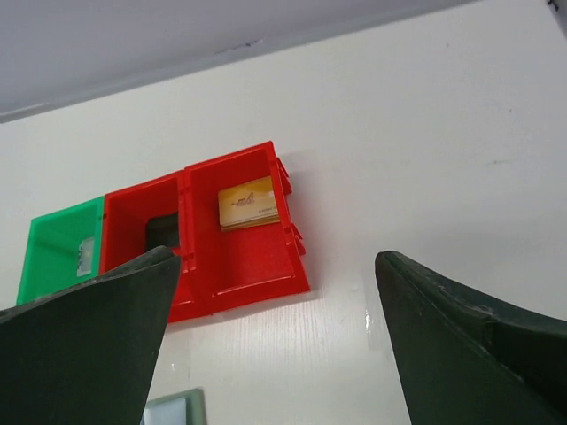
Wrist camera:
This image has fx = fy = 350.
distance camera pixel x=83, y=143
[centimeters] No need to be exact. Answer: 64 cm, roughly.
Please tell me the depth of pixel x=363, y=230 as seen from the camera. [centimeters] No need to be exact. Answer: Roughly 43 cm.
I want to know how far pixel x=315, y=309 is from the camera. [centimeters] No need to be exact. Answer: It's roughly 41 cm from the lens.
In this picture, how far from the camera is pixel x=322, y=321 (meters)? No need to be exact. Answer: Looks like 0.40 m.
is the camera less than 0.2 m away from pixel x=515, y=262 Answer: No.
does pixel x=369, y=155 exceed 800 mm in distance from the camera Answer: No.
